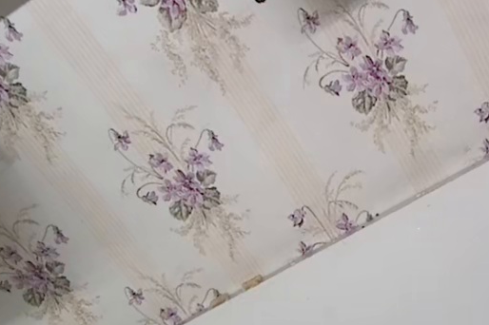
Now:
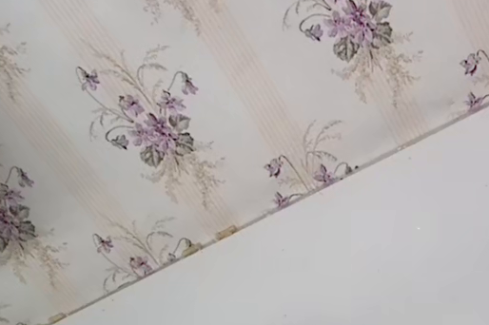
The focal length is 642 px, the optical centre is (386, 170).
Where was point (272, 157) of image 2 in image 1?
[295, 207]
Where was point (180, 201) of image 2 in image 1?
[207, 253]
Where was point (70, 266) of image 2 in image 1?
[103, 319]
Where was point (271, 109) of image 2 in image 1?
[293, 162]
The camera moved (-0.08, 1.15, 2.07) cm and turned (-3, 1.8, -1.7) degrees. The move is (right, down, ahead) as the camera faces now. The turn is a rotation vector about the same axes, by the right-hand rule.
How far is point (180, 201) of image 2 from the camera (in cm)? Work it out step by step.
Match in image 1: (207, 253)
Lens distortion: small, but non-square pixels can throw off triangulation
Depth ≈ 70.4 cm
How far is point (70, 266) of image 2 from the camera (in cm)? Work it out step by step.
Match in image 1: (103, 319)
Lens distortion: small, but non-square pixels can throw off triangulation
Depth ≈ 73.7 cm
